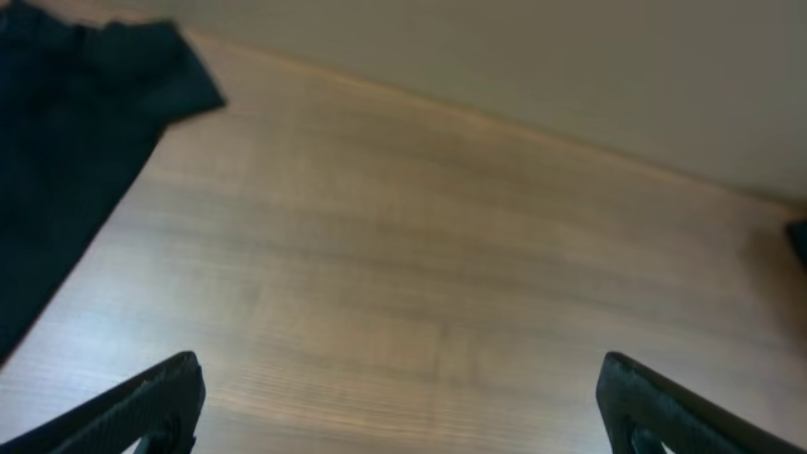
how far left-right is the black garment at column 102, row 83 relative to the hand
28.0 cm left.
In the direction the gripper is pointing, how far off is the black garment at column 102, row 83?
32.5 cm.
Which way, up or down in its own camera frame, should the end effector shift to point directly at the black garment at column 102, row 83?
Up.
